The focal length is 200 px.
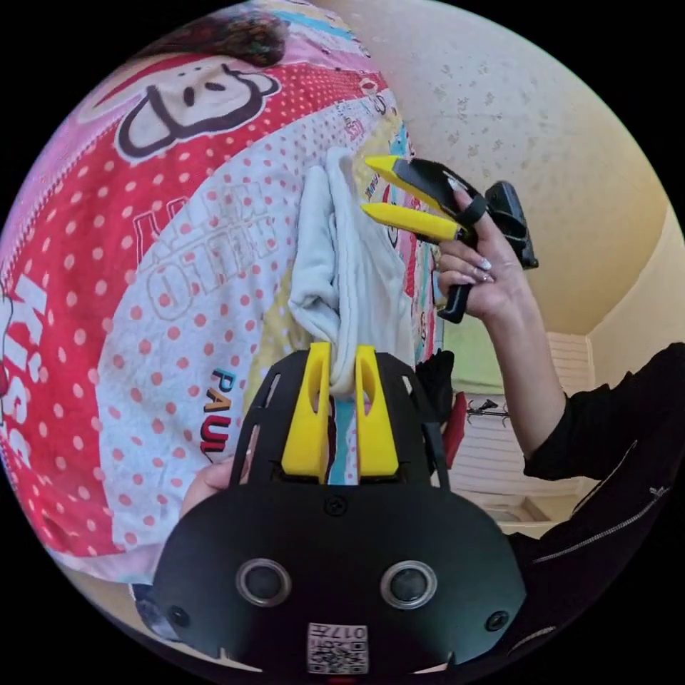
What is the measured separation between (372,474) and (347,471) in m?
0.341

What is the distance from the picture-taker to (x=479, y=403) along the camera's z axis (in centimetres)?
217.4

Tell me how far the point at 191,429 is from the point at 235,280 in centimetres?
12.4

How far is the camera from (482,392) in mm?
2149

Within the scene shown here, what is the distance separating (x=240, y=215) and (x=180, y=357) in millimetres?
129

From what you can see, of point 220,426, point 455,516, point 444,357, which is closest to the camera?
point 455,516

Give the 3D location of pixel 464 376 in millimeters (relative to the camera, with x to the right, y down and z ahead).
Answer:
(1418, 311, 2158)

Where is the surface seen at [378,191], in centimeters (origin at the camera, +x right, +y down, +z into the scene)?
(7.9, -37.7, 39.0)

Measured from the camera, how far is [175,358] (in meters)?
0.112

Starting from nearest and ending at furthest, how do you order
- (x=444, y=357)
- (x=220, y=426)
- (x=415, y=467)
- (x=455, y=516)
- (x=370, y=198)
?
(x=455, y=516) < (x=415, y=467) < (x=220, y=426) < (x=370, y=198) < (x=444, y=357)

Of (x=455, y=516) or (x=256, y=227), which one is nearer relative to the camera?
(x=455, y=516)

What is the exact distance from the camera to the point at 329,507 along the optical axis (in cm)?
4.7

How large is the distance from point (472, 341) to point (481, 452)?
4.952ft

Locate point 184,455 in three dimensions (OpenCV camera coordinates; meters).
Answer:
(-0.114, 0.074, 0.103)

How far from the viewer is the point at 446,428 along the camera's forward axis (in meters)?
0.978

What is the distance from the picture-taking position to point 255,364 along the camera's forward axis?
0.175 meters

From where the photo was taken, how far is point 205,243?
0.118 meters

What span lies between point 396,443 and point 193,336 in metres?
0.147

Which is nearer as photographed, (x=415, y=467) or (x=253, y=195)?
(x=415, y=467)

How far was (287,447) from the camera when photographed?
2.64 inches

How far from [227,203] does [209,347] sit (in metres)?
0.122

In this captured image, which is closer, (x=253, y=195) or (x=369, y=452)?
(x=369, y=452)

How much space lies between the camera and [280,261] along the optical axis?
18.8 cm
